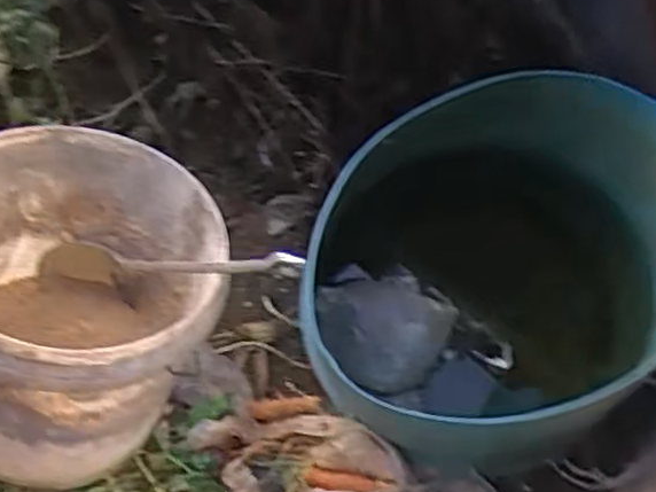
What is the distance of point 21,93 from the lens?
160.9cm

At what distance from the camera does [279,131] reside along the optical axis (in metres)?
1.486

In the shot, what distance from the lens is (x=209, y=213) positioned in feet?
2.383

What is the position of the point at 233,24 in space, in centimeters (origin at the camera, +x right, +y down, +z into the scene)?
(-17.8, -41.4, 149.6)

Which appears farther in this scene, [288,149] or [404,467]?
[288,149]

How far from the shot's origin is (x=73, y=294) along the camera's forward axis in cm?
84.2

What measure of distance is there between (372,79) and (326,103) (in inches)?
3.96

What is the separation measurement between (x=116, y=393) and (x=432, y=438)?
808mm

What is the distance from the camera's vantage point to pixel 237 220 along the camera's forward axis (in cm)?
153.6

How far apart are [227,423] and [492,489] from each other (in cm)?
44.9

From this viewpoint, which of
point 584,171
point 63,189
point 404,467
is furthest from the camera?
point 584,171

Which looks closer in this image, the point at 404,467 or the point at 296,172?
the point at 404,467

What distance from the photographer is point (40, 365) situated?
0.570 metres

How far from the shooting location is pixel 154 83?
5.052 feet

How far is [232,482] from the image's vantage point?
1275 mm

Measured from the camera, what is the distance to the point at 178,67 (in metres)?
1.499

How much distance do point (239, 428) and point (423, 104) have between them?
0.605 m

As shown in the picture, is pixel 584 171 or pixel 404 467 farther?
pixel 584 171

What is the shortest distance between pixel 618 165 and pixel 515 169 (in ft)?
0.556

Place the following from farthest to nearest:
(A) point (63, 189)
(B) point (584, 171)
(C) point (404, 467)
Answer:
(B) point (584, 171) > (C) point (404, 467) > (A) point (63, 189)

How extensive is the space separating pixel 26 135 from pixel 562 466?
40.30 inches

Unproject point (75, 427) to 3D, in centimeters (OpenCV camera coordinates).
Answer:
(-21.3, 15.3, 65.5)

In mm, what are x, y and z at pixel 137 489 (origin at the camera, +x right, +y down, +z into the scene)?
(-292, 373, 1197)
